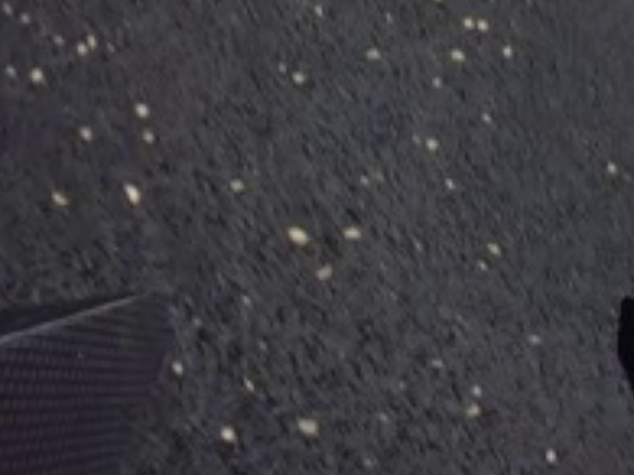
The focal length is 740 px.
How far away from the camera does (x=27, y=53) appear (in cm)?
26.0

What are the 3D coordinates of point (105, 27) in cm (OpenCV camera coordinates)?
(-8.3, -7.9, 27.1)

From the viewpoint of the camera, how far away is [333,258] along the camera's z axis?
26.0 centimetres

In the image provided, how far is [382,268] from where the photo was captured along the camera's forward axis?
263mm

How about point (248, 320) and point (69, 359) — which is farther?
point (248, 320)

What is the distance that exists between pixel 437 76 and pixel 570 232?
85mm

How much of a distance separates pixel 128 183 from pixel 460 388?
13.5 cm

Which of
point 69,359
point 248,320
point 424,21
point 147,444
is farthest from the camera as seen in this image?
point 424,21

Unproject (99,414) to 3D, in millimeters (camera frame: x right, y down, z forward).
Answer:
(-28, 23, 89)

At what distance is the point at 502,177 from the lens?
28.8cm

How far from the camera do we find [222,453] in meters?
0.23

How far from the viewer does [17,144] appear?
0.814ft

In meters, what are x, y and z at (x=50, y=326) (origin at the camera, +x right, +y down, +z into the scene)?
(-0.029, 0.010, 0.076)

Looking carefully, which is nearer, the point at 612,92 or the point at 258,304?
the point at 258,304

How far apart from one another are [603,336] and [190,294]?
15.6cm

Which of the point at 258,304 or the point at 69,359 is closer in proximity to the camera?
the point at 69,359

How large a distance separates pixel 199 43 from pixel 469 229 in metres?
0.13

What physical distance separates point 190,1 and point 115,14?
0.03 m

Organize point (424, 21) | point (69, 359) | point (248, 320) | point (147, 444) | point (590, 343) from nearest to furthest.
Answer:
point (69, 359)
point (147, 444)
point (248, 320)
point (590, 343)
point (424, 21)

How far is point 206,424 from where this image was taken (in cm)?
23.1

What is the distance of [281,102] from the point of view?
27.8cm

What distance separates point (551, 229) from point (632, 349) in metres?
0.20

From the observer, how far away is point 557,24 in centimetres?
32.6
